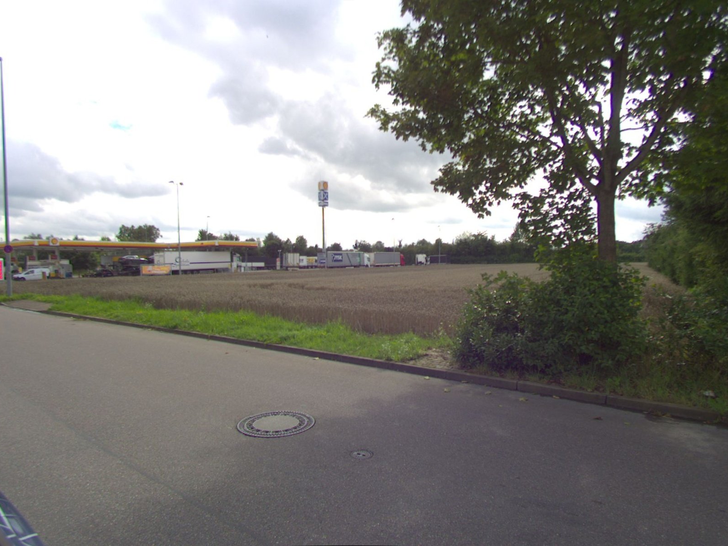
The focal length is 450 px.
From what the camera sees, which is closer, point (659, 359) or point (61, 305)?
point (659, 359)

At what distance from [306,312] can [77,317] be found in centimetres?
928

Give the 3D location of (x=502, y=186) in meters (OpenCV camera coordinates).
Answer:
(2.03, -1.24, 6.74)

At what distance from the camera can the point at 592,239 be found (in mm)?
6701

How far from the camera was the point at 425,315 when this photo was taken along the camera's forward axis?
30.7 ft

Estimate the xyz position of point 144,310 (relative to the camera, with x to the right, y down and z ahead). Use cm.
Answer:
(-679, 111, 1388)

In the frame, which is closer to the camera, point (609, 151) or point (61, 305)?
point (609, 151)

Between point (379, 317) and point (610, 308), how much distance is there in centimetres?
516

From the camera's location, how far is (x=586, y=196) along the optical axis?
6850mm

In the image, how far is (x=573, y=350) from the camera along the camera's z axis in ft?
20.0

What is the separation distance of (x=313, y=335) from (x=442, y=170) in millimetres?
4022

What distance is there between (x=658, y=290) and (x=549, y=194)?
1.76 meters

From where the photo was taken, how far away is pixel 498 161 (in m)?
6.51

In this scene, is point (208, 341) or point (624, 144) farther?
point (208, 341)

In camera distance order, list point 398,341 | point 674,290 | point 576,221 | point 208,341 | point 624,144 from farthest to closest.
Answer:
1. point 208,341
2. point 398,341
3. point 576,221
4. point 624,144
5. point 674,290

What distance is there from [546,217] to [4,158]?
89.0ft

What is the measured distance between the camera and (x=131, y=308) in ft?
50.3

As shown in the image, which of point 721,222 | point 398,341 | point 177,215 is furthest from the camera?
point 177,215

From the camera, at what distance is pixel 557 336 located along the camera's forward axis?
19.7ft

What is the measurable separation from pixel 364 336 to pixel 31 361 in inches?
235

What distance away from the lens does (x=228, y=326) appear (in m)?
10.6

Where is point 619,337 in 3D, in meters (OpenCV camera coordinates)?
(3.17, 0.78, 5.73)

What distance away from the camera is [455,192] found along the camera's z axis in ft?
24.4
